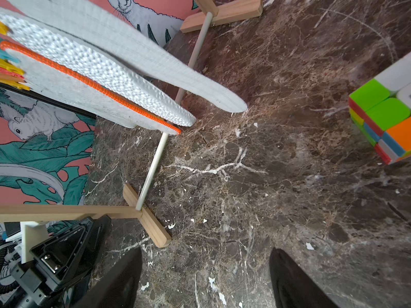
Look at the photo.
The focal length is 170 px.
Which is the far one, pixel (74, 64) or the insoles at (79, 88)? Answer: The insoles at (79, 88) sits farther back.
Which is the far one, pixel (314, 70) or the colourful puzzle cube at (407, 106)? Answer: Pixel (314, 70) sits farther back.
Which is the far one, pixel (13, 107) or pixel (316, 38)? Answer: Pixel (13, 107) sits farther back.
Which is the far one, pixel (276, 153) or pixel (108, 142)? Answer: Pixel (108, 142) sits farther back.
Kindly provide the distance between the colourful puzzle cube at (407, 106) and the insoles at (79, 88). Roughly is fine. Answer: About 34 cm.
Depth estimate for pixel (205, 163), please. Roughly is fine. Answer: It's roughly 31 cm from the lens.
